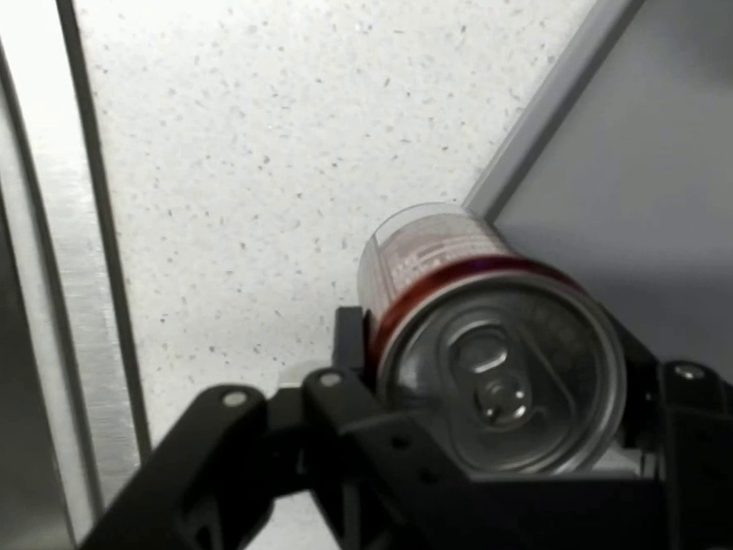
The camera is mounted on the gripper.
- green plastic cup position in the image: can't see any green plastic cup
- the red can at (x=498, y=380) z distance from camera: 5.8 in
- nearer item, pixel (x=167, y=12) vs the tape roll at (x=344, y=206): tape roll not visible
